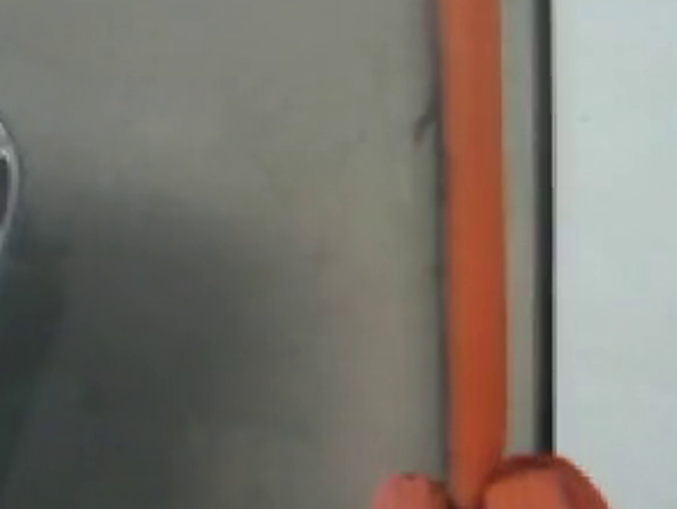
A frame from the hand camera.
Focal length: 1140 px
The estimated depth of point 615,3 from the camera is 37.3 centimetres.
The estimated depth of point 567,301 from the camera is 32.6 centimetres.
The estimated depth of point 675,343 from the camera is 31.6 centimetres.
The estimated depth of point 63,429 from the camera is 32.9 centimetres.
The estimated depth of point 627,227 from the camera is 33.5 centimetres.
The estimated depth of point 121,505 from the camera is 31.8 centimetres.
